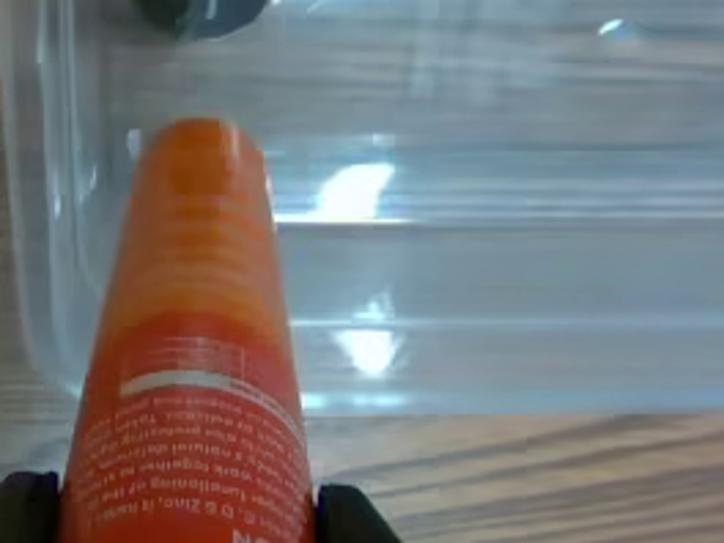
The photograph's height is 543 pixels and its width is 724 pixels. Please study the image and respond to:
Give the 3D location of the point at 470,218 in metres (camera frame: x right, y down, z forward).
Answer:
(0.031, -0.017, 0.282)

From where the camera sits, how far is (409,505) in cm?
31.2

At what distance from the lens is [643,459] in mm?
325

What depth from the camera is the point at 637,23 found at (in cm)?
27.4

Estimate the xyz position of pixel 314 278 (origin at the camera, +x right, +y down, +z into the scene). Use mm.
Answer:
(-16, 2, 278)

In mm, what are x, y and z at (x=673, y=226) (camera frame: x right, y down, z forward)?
(93, -15, 298)

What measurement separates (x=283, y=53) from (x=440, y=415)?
128 millimetres

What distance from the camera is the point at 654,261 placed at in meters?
0.300

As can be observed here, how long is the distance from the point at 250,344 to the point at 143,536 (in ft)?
0.111

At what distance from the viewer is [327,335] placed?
0.285 m

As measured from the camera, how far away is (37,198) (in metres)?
0.250

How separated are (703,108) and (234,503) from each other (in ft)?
0.791

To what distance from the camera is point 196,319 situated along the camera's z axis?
11.0cm

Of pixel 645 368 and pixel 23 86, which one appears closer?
pixel 23 86

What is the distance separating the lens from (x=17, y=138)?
24.3 cm

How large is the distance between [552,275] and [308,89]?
0.098 metres

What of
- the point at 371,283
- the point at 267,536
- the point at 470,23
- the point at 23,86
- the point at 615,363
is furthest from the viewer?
the point at 615,363

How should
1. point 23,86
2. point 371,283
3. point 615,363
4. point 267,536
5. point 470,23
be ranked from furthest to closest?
point 615,363 > point 371,283 > point 470,23 > point 23,86 > point 267,536

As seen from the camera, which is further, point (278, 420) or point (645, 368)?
point (645, 368)

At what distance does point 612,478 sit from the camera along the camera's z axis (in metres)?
0.325

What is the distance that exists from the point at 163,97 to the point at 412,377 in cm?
12.0

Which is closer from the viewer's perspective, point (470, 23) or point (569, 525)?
point (470, 23)

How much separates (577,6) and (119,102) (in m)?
0.134
